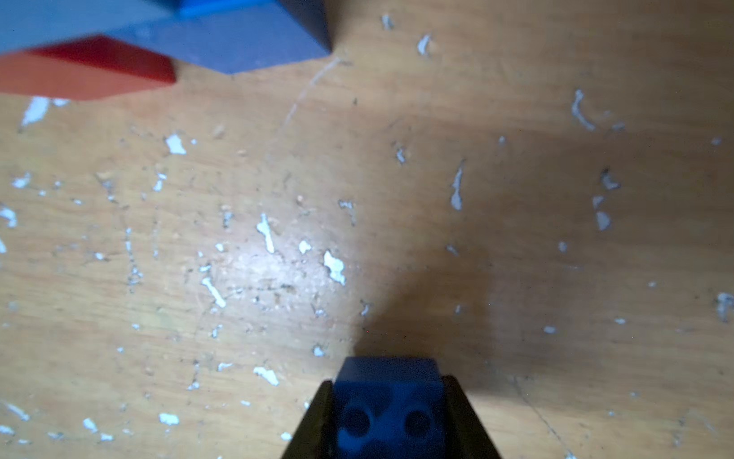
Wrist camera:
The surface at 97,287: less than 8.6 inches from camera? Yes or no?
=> Yes.
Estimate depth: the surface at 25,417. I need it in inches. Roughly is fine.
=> 5 inches.
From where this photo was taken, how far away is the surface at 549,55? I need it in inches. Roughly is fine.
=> 3 inches.
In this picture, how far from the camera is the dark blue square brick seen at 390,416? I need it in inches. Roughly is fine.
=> 3 inches.
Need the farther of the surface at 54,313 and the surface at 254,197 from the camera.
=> The surface at 54,313.
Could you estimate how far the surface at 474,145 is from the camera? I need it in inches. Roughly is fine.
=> 3 inches.
